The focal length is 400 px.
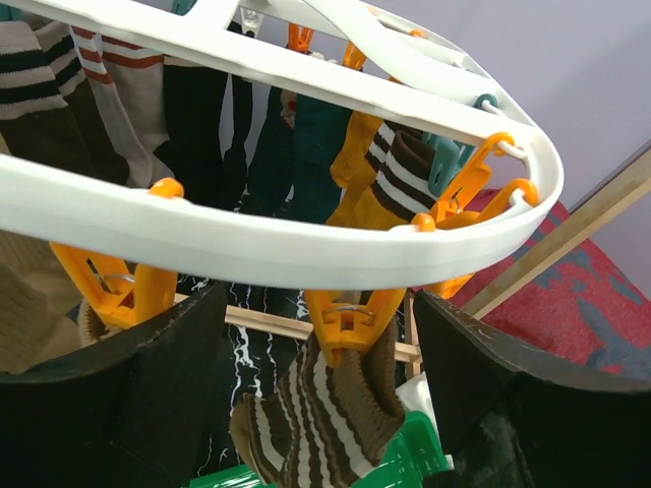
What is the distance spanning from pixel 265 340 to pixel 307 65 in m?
0.470

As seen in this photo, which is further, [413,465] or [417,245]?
[413,465]

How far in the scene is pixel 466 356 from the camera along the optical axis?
3.74 inches

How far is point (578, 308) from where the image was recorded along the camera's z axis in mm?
595

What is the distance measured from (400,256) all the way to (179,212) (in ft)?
0.177

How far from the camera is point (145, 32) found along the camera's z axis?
0.163 metres

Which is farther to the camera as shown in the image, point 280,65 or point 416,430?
point 416,430

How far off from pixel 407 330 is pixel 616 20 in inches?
21.63

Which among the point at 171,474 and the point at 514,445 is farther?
the point at 171,474

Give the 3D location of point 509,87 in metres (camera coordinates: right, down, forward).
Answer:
(0.292, -0.256, 0.630)

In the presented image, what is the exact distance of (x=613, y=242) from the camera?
84.0 cm

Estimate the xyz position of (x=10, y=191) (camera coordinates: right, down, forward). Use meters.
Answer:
(-0.062, -0.011, 0.077)

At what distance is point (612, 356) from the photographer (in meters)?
0.564

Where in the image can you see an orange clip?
(350,320)

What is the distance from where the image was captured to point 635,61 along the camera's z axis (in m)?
0.621

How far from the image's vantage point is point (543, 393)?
65 millimetres

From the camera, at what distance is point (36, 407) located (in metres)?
0.055

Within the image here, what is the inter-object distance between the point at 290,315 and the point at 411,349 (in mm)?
195
